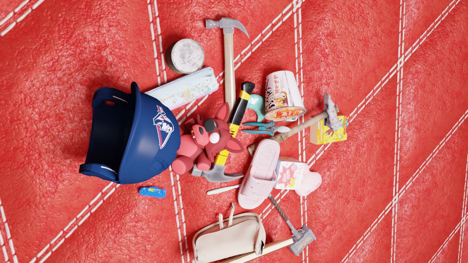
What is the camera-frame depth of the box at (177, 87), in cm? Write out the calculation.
Edge pixels: (150, 95), (212, 69)
Actual size parallel to the image plane ≈ 19.0 cm
Size in the image = √((212 - 150)² + (95 - 69)²) = 67 px
Focal length ≈ 340 px
Distance from the camera = focal length × actual size / size in the image = 340 × 19.0 / 67 = 96.4 cm
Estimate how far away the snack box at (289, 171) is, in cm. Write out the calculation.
Edge pixels: (291, 157), (287, 189)
Actual size parallel to the image plane ≈ 10.7 cm
Size in the image = √((291 - 287)² + (189 - 157)²) = 32 px
Distance from the camera = focal length × actual size / size in the image = 340 × 10.7 / 32 = 113.7 cm
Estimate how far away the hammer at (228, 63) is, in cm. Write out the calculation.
Edge pixels: (206, 19), (231, 110)
Actual size parallel to the image plane ≈ 27.4 cm
Size in the image = √((231 - 206)² + (110 - 19)²) = 94 px
Distance from the camera = focal length × actual size / size in the image = 340 × 27.4 / 94 = 99.1 cm
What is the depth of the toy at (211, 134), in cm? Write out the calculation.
Edge pixels: (172, 169), (237, 139)
Actual size parallel to the image plane ≈ 19.7 cm
Size in the image = √((237 - 172)² + (169 - 139)²) = 72 px
Distance from the camera = focal length × actual size / size in the image = 340 × 19.7 / 72 = 93.0 cm
